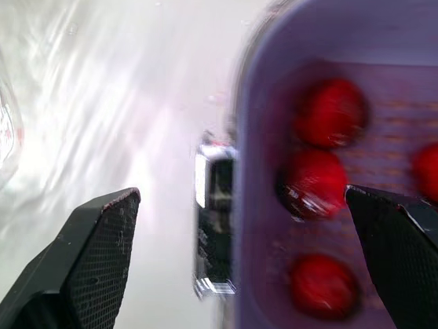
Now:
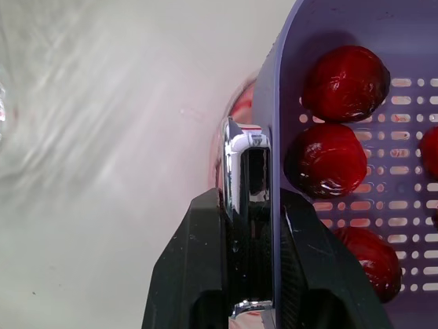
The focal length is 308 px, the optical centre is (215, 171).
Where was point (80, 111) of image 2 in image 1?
[92, 116]
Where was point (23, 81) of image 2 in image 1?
[28, 92]
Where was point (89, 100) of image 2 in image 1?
[101, 101]
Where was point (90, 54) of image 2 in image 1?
[94, 46]
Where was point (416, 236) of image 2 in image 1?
out of view
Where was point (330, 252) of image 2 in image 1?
on the gripper
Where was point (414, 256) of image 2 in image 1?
out of view
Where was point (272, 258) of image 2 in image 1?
on the gripper
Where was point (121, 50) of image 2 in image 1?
[128, 34]
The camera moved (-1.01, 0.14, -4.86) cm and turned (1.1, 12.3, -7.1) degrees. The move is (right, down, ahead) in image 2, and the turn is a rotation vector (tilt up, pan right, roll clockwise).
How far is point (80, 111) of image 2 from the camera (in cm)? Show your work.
In image 1: (92, 116)
Lens distortion: small
With the camera's turn undone = (92, 116) rotated by (-1.1, -12.3, 7.1) degrees = (16, 95)
Disparity in x = 16 − 80 = -64 px
Pixels from centre = 16 − 215 = -199 px
Depth = (focal length × move right − pixels from centre × move ahead) ÷ disparity = (308 × (-1.01) − (-199) × (-4.86)) ÷ (-64) = (-311.08 − 967.14) ÷ (-64) = -1278.22 ÷ (-64) = 20.0 cm
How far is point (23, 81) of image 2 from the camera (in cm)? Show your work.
In image 1: (28, 92)
Lens distortion: small
With the camera's turn undone = (28, 92) rotated by (-1.1, -12.3, 7.1) degrees = (-62, 54)
Disparity in x = -62 − 23 = -85 px
Pixels from centre = -62 − 215 = -277 px
Depth = (focal length × move right − pixels from centre × move ahead) ÷ disparity = (308 × (-1.01) − (-277) × (-4.86)) ÷ (-85) = (-311.08 − 1346.22) ÷ (-85) = -1657.3 ÷ (-85) = 19.5 cm
